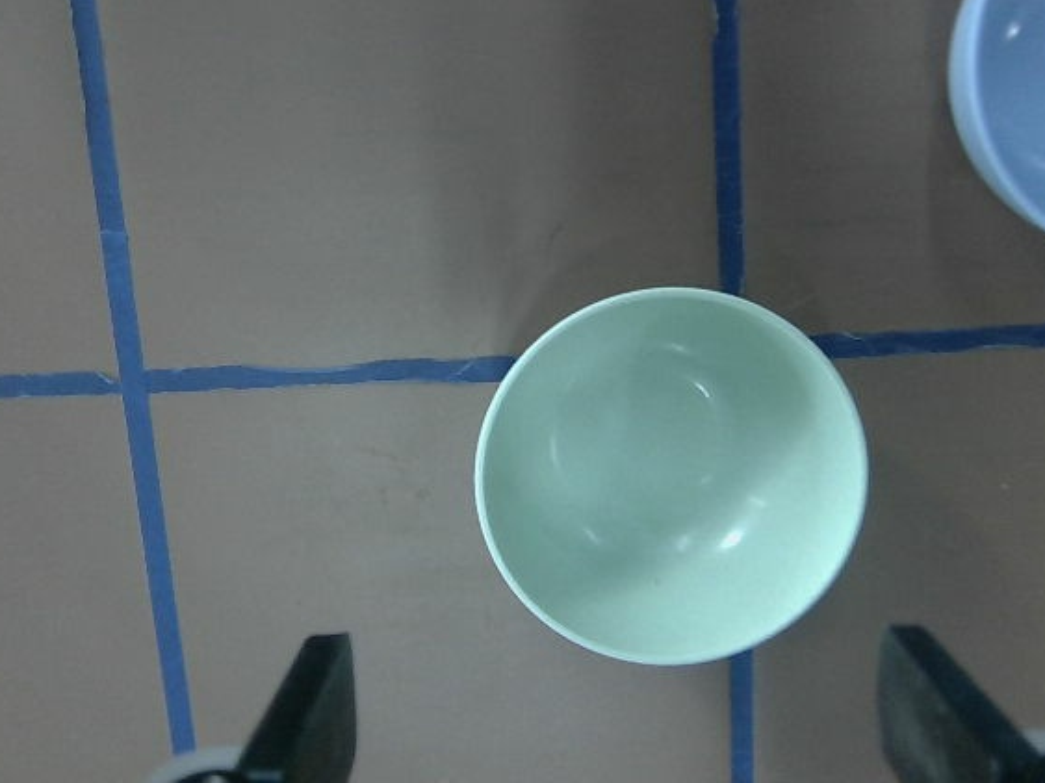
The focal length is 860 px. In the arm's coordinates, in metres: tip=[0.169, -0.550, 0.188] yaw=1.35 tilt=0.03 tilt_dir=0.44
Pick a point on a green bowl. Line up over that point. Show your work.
Green bowl: at (672, 459)
Spot straight below the gripper: (569, 428)
Error right in the picture: about 0.041 m
Error up in the picture: about -0.015 m
Picture right, in the arm's axes = (cos(yaw), sin(yaw)) = (cos(1.35), sin(1.35)) = (0.219, 0.976)
Picture up, in the arm's axes = (-sin(yaw), cos(yaw)) = (-0.976, 0.219)
Move = error right * picture right + error up * picture up = 0.041 * (0.219, 0.976) + (-0.015) * (-0.976, 0.219) = (0.024, 0.037) m
Target = tip + move = (0.169, -0.550) + (0.024, 0.037) = (0.193, -0.513) m
Distance to move = sqrt(0.024^2 + 0.037^2) = 0.044 m
Already lined up (within 0.02 m)? 0.044 >= 0.02, so no
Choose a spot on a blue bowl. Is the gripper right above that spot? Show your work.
Blue bowl: at (1044, 30)
Spot straight below the gripper: (569, 428)
Error right in the picture: about 0.177 m
Error up in the picture: about 0.144 m
Picture right, in the arm's axes = (cos(yaw), sin(yaw)) = (cos(1.35), sin(1.35)) = (0.219, 0.976)
Picture up, in the arm's axes = (-sin(yaw), cos(yaw)) = (-0.976, 0.219)
Move = error right * picture right + error up * picture up = 0.177 * (0.219, 0.976) + 0.144 * (-0.976, 0.219) = (-0.102, 0.204) m
Target = tip + move = (0.169, -0.550) + (-0.102, 0.204) = (0.067, -0.346) m
Distance to move = sqrt((-0.102)^2 + 0.204^2) = 0.228 m
Lined up (within 0.02 m)? 0.228 >= 0.02, so no
